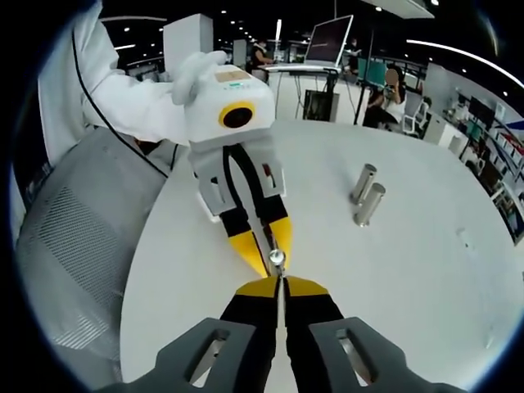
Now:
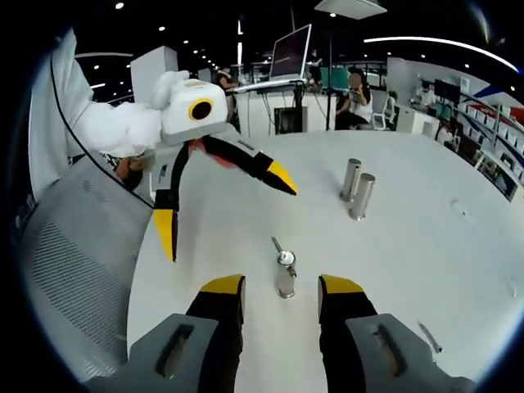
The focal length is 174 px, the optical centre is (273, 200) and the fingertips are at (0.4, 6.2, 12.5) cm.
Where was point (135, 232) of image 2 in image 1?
[147, 194]
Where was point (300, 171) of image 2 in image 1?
[317, 162]
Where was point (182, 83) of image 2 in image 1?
[213, 72]
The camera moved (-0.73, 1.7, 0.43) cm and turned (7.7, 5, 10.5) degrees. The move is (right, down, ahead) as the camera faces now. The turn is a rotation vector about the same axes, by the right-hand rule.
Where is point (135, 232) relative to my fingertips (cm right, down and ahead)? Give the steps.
In image 1: (147, 194)
Lens distortion: too large to triangulate
Estimated depth ~ 21.5 cm
Right of the camera ~ -22.6 cm
Down from the camera ~ 5.3 cm
Offset = (right, down, depth) - fingertips = (-22.6, 5.3, 21.5) - (0.4, 6.2, 12.5) = (-23.0, -0.9, 9.0) cm
Between the fingers? no
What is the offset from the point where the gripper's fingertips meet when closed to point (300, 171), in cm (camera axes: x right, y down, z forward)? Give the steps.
In image 1: (317, 162)
Lens distortion: too large to triangulate
Estimated depth ~ 33.4 cm
Right of the camera = (x - centre x) * depth / focal length = (300 - 273) * 33.4 / 174 = 5.2 cm
Down from the camera = (y - centre y) * depth / focal length = (171 - 200) * 33.4 / 174 = -5.6 cm
Offset = (right, down, depth) - fingertips = (5.2, -5.6, 33.4) - (0.4, 6.2, 12.5) = (4.8, -11.8, 20.9) cm
Between the fingers? no
